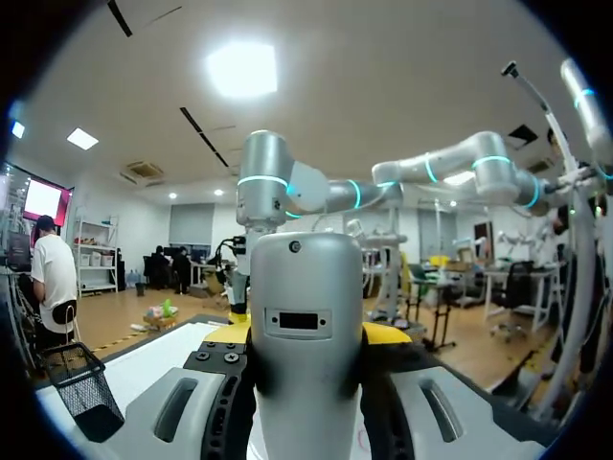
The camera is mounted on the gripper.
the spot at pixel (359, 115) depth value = 2.087 metres
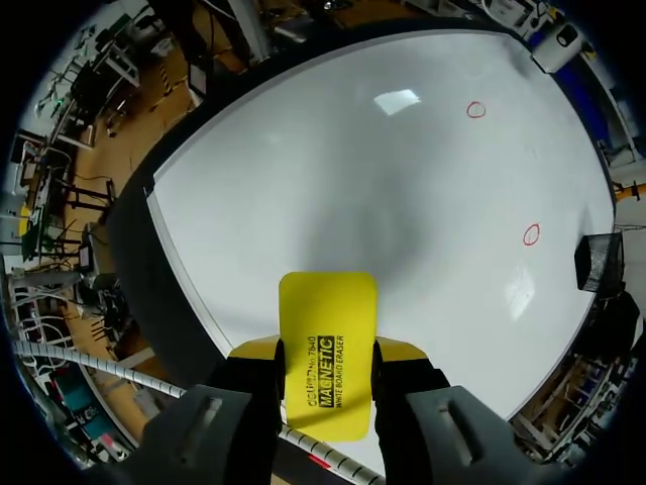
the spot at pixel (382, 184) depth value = 0.174 metres
